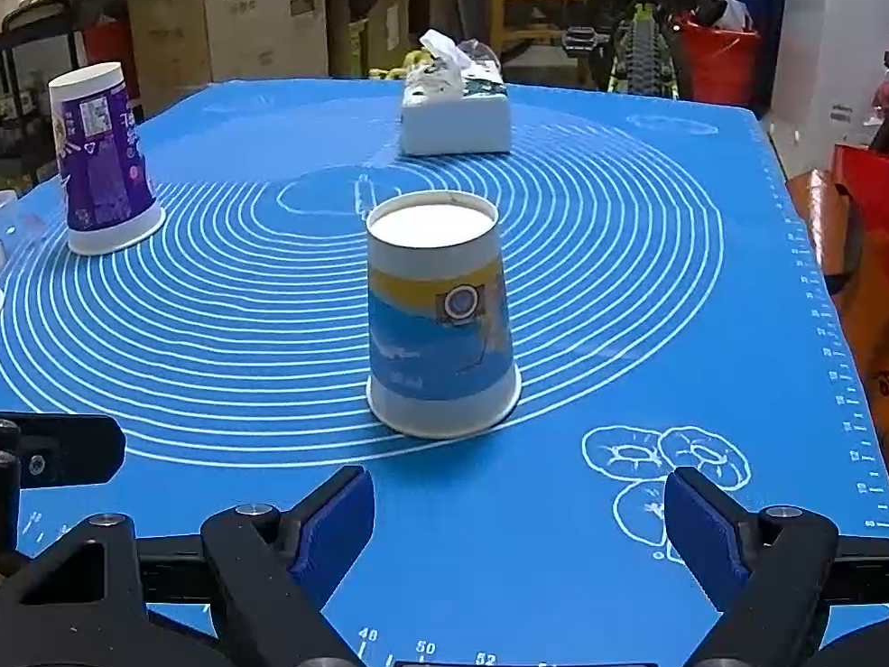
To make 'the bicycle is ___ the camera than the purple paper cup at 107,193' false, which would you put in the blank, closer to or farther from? Closer to
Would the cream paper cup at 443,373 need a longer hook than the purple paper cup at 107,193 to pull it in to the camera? No
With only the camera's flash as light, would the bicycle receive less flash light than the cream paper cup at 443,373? Yes
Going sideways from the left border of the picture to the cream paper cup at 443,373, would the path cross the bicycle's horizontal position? No
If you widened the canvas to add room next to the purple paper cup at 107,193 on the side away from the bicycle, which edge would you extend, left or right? Left
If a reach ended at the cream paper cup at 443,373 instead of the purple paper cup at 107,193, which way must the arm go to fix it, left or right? Left
